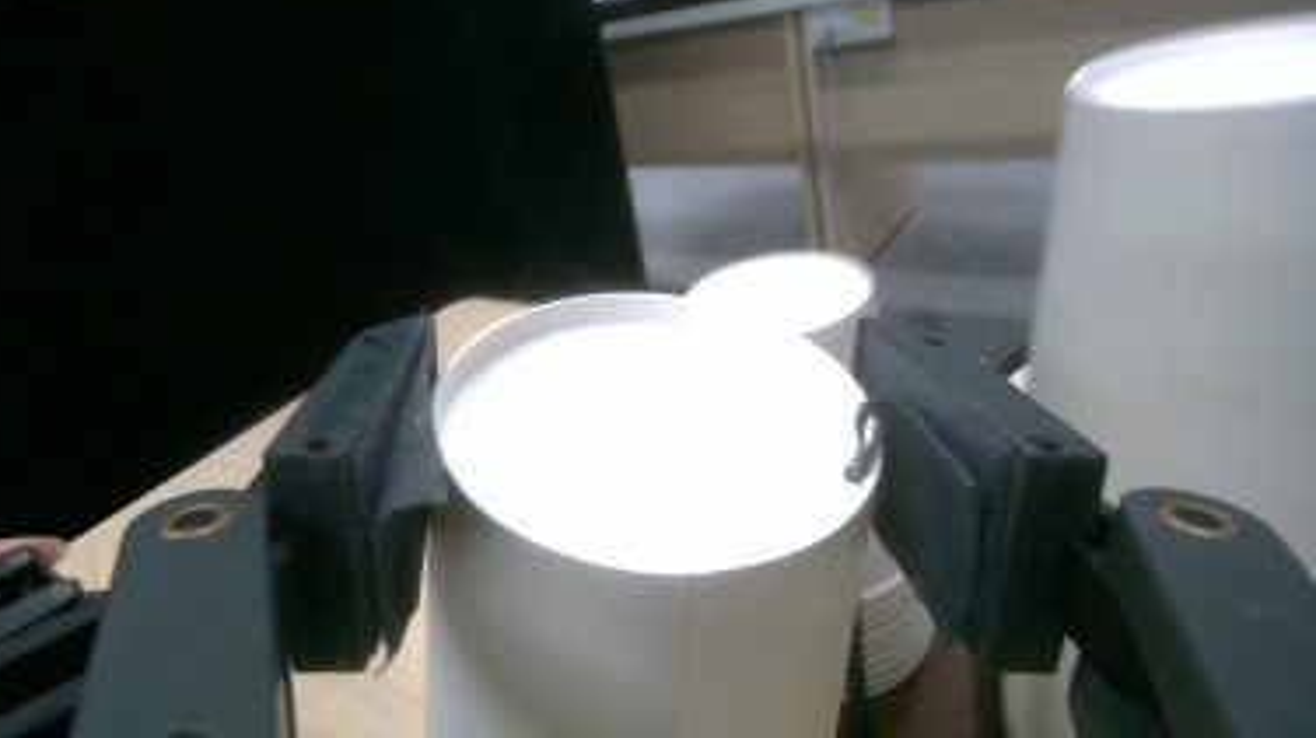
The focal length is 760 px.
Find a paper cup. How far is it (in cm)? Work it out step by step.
Pixel: (649, 536)
Opposite edges: (439, 515), (866, 515)
Span in pixels = 866 - 439 = 427 px
Physical span ≈ 4.5 cm
Distance = focal length × physical span / span in pixels = 760 × 4.5 / 427 = 8.0 cm
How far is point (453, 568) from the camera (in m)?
0.08
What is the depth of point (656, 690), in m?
0.07
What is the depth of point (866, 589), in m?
0.22
